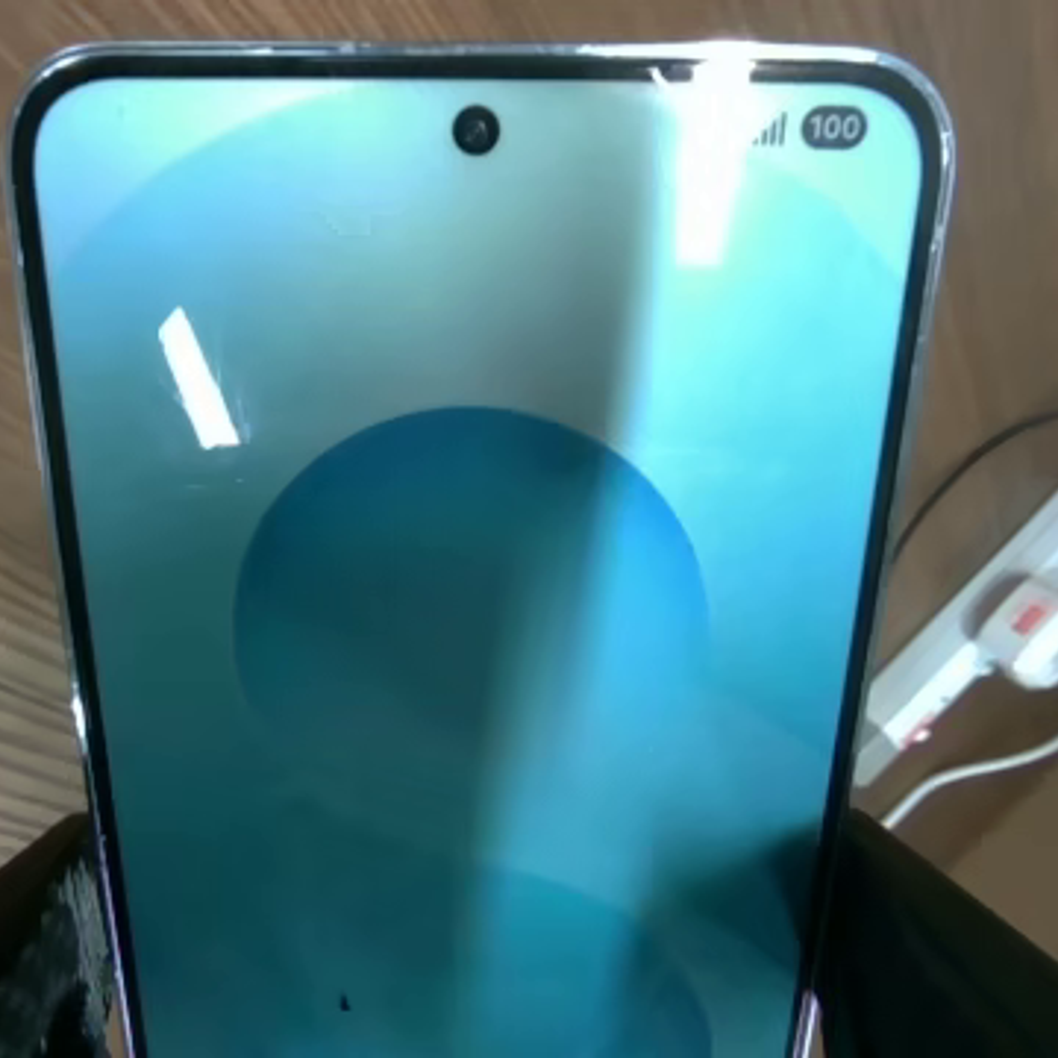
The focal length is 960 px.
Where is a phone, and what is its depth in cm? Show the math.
Position in the image: (474, 298)
Endpoints: (60, 551), (880, 551)
Span in pixels = 880 - 60 = 820 px
Actual span ≈ 6.9 cm
Distance = focal length · actual span / span in pixels = 960 · 6.9 / 820 = 8.1 cm
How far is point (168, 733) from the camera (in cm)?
8.5
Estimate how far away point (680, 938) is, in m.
0.092
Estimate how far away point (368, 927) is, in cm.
9.3
